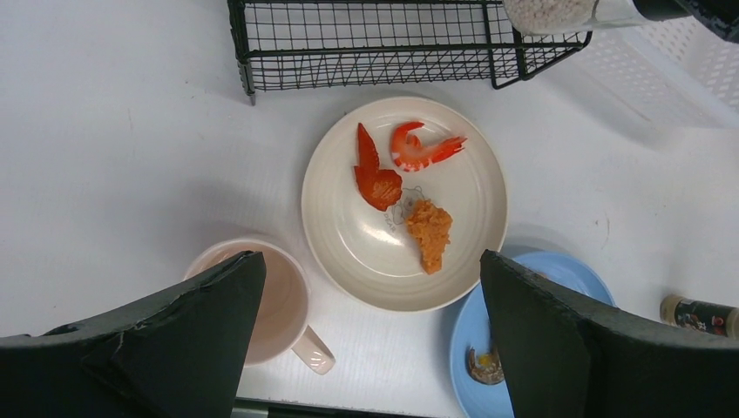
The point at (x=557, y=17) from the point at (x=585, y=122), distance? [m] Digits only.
0.221
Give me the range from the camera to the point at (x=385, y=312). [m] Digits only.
0.340
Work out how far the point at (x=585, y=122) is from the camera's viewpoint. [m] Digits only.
0.423
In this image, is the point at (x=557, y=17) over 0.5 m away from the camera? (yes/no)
no
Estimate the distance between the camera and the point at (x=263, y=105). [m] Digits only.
0.341
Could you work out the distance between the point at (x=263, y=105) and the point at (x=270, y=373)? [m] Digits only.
0.242
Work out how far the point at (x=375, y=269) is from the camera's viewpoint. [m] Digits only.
0.357
